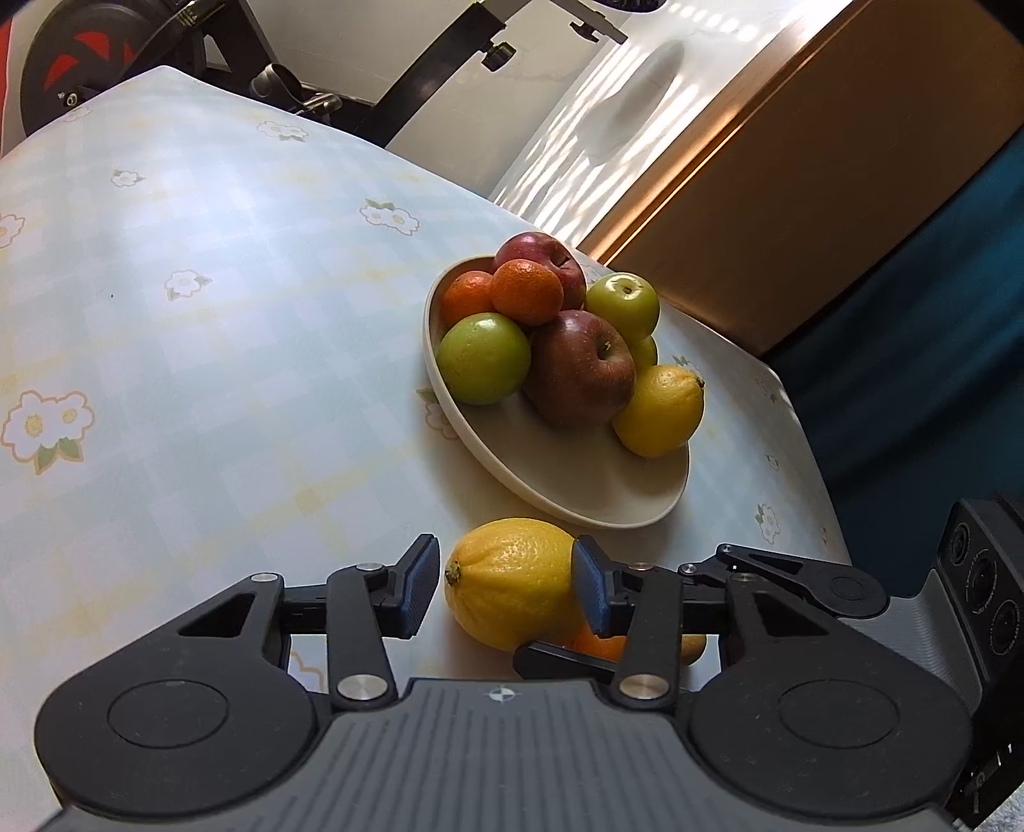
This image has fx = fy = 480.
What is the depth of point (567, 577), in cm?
15.3
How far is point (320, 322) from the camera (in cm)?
23.3
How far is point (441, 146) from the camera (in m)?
0.921
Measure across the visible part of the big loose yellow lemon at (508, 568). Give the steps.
True size ≈ 4.5 cm
Opposite edges: (503, 519), (518, 647)
Apparent size = √((518 − 503)² + (647 − 519)²) = 129 px
